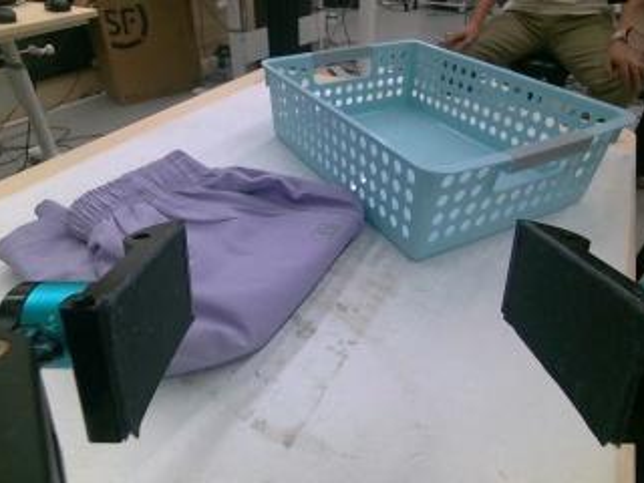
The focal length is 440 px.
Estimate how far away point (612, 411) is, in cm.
7.2
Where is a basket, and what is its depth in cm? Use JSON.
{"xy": [465, 145], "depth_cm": 48.8}
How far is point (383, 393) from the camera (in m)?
0.241
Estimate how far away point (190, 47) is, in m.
2.646
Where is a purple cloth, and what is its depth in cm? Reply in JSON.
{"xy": [272, 224], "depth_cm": 35.4}
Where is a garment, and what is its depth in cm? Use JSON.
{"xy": [568, 31], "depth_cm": 147.5}
